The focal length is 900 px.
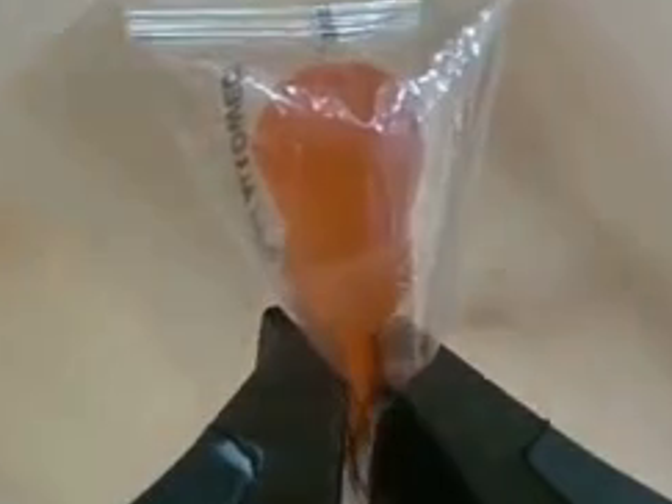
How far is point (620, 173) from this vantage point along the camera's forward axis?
0.18 m

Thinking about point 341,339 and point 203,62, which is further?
point 203,62

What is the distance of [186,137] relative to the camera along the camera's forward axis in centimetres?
17.1

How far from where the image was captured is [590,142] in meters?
0.18

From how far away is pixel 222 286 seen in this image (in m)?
0.18

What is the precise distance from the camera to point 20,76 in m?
0.17

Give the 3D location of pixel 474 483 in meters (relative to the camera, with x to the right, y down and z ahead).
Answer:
(0.010, 0.017, 0.068)

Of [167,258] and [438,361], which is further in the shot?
[167,258]

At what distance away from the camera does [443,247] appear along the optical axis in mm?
179

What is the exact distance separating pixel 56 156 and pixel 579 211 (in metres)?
0.10

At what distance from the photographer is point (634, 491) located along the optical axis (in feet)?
0.22

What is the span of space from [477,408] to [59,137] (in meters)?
0.12

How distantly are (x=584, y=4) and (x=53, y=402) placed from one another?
0.13m

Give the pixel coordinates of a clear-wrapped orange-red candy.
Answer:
(338, 173)

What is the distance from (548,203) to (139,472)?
0.10m

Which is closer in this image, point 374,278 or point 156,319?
point 374,278

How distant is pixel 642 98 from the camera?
0.573ft

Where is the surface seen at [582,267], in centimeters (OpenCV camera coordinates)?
(4.8, 0.3, 18.2)
